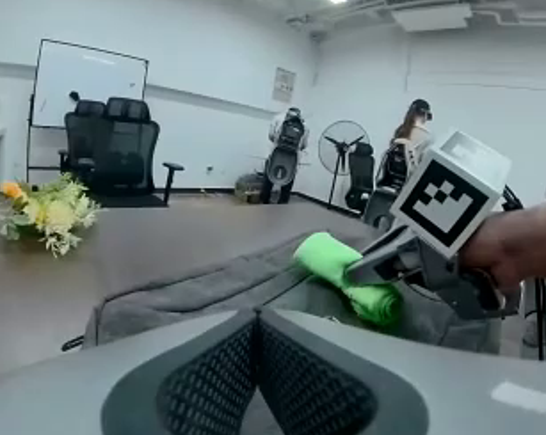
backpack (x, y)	(196, 290)
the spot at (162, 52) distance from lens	278 cm
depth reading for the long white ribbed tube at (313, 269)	long white ribbed tube not found
